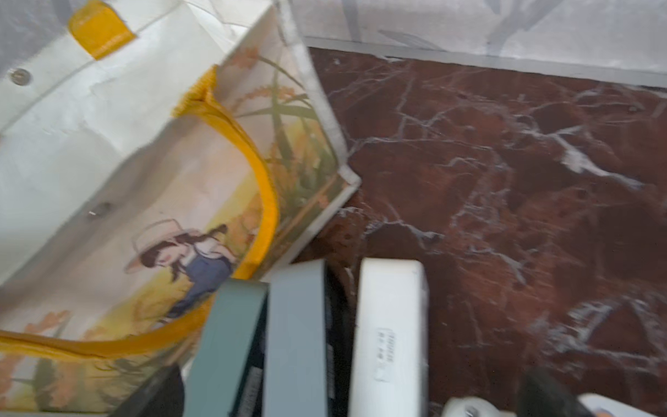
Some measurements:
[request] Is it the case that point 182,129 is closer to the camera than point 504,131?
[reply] Yes.
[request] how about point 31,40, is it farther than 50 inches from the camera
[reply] No.
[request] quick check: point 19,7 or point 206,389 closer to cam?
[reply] Point 206,389.
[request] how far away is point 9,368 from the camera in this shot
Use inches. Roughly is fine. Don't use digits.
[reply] Ten inches.
